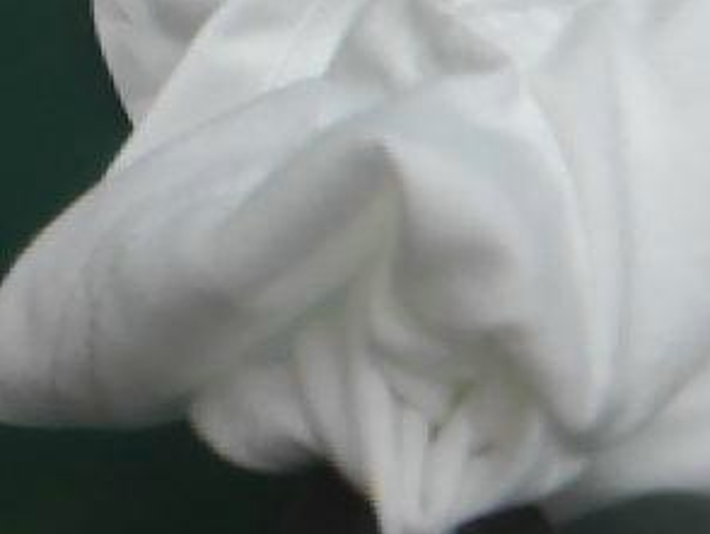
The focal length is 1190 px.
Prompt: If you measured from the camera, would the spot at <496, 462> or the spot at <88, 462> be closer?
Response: the spot at <496, 462>

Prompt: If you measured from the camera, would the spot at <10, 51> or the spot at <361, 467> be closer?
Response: the spot at <361, 467>

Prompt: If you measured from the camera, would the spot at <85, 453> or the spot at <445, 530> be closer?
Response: the spot at <445, 530>

